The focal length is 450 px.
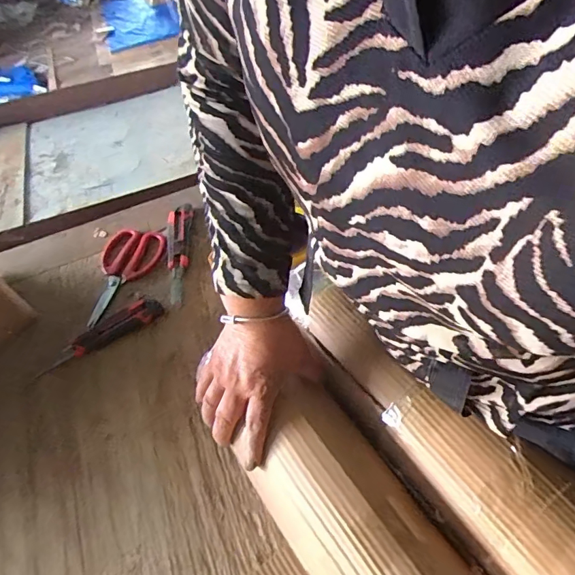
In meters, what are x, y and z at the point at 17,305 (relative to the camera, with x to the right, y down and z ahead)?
(-0.396, 0.028, 0.682)

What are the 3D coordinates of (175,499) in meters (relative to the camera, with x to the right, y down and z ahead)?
(-0.131, 0.251, 0.532)

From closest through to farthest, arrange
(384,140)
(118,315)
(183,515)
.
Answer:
(384,140)
(183,515)
(118,315)

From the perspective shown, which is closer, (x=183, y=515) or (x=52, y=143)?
(x=183, y=515)

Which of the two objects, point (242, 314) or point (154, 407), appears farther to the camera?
point (154, 407)

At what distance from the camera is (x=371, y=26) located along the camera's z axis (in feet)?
0.55

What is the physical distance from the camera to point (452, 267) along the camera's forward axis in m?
0.18

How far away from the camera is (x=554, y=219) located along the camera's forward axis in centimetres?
13.4

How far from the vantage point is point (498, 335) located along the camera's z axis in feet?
0.63

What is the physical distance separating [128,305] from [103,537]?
326mm

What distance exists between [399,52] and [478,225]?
0.07m

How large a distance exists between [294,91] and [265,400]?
311 millimetres

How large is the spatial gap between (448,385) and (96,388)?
48.5cm

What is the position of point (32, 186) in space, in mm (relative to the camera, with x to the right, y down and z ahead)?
(-679, -269, 1247)

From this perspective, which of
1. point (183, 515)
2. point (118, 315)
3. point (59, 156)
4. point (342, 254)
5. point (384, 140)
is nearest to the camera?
point (384, 140)

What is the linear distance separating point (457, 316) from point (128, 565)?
1.581 ft

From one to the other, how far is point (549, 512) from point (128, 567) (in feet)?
1.41

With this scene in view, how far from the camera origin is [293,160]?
0.775 ft

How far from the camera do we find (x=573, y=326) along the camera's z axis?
162 millimetres

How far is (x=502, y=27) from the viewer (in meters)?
0.13

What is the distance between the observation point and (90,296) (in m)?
0.78

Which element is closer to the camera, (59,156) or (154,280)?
(154,280)

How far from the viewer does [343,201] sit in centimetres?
22.7
